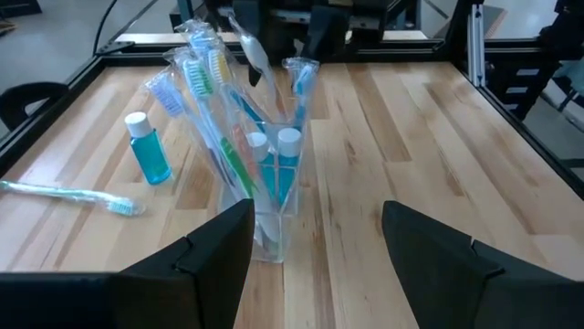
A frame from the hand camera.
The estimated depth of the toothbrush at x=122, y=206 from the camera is 13.1 inches.
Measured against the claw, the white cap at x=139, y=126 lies left.
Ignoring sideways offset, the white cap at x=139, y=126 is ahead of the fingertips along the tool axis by 8.6 inches.
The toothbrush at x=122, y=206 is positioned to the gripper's left.
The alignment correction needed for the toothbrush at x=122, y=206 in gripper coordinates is 8.0 inches left and 3.9 inches down.
